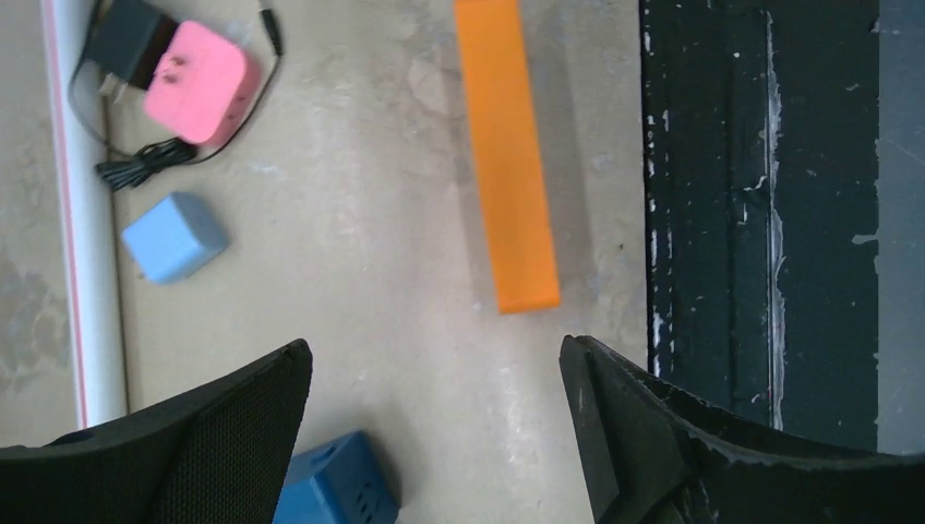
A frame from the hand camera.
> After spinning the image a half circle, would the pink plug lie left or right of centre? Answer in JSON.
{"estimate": "right"}
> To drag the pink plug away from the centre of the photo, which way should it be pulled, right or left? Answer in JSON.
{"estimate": "left"}
